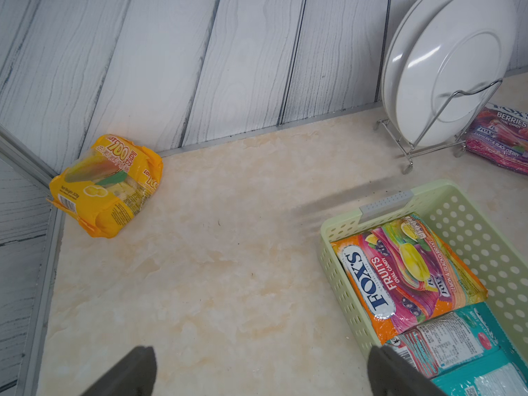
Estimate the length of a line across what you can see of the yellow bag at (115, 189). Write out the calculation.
True size ≈ 14.3 cm
Edges: (81, 155), (138, 212)
Size in the image = sqrt((138 - 81)^2 + (212 - 155)^2) = 81 px
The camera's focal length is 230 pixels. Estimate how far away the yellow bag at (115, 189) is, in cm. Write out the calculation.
Depth = focal length * true size / size in the image = 230 * 14.3 / 81 = 40.6 cm
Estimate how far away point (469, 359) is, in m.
0.275
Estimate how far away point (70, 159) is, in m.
0.488
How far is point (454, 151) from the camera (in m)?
0.454
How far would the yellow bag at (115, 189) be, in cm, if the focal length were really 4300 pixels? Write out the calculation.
Depth = focal length * true size / size in the image = 4300 * 14.3 / 81 = 759.1 cm
